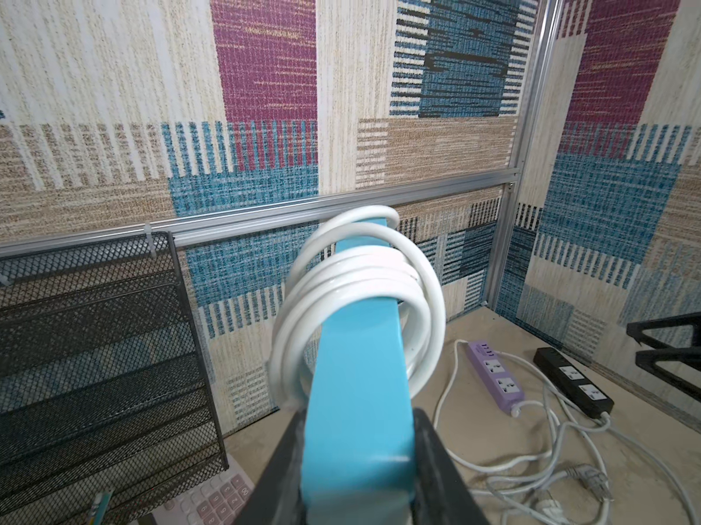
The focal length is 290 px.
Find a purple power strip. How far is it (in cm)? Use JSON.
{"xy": [507, 392], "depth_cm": 58.2}
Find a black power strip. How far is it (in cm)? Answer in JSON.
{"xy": [577, 387], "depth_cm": 59.3}
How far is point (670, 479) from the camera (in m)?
0.481
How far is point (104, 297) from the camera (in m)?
0.341
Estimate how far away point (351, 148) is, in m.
0.489
